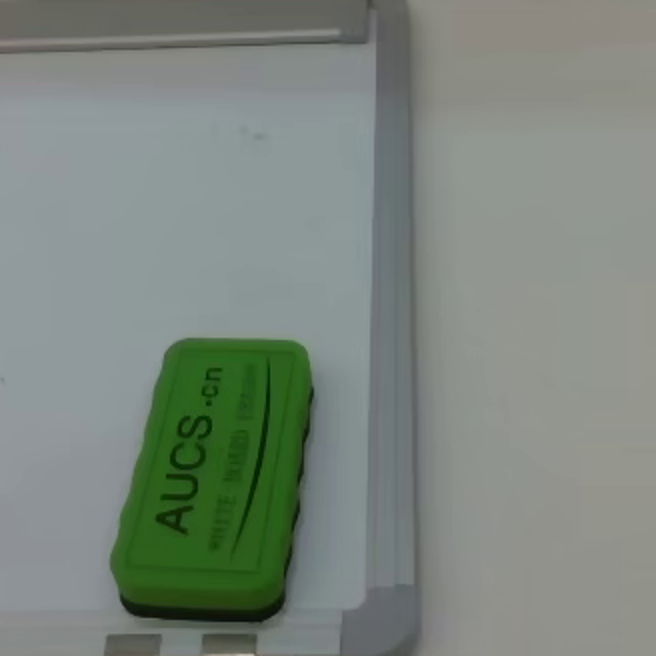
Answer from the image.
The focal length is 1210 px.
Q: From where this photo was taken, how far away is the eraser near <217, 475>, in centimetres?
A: 42.4 centimetres
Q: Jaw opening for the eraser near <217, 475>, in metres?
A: 0.059 metres
